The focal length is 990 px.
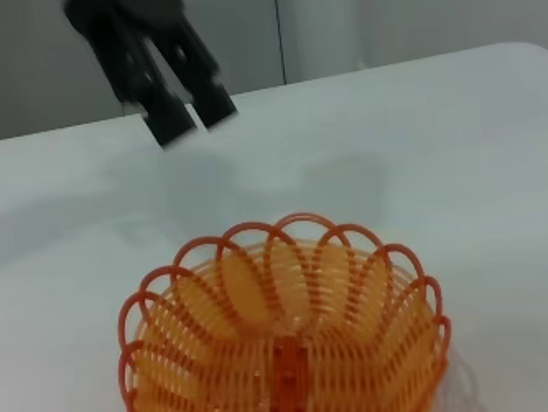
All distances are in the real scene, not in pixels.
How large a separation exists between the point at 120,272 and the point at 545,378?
9.45 inches

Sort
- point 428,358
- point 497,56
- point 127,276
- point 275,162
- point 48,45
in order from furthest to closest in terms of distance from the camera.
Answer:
point 48,45 > point 497,56 > point 275,162 > point 127,276 > point 428,358

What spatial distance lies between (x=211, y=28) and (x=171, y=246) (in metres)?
1.429

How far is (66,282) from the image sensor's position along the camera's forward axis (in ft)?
1.825

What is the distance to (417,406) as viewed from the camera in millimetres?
397

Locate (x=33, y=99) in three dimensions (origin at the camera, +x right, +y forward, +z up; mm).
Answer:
(-448, 1867, 198)

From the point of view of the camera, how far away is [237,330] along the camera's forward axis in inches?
19.16

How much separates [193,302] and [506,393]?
0.499 ft

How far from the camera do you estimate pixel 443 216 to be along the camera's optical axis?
59.1 centimetres

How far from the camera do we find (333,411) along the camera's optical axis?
437mm

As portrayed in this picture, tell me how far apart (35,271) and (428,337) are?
0.247 meters

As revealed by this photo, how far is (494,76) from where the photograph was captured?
2.564ft

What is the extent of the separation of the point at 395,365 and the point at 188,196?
23.6cm

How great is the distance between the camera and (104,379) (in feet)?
1.563

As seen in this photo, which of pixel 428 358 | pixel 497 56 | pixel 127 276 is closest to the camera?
pixel 428 358

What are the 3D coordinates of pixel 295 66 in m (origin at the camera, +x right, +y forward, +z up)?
(0.042, 1.974, 0.276)

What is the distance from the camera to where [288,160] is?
67.5cm

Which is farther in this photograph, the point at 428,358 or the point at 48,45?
the point at 48,45

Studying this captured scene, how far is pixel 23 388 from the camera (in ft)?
1.561

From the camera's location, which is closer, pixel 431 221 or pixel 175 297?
pixel 175 297

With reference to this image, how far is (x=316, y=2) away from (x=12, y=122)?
0.612m

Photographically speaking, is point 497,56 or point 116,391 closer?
point 116,391

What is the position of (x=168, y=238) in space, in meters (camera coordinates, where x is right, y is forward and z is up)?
(-0.063, 0.593, -0.019)
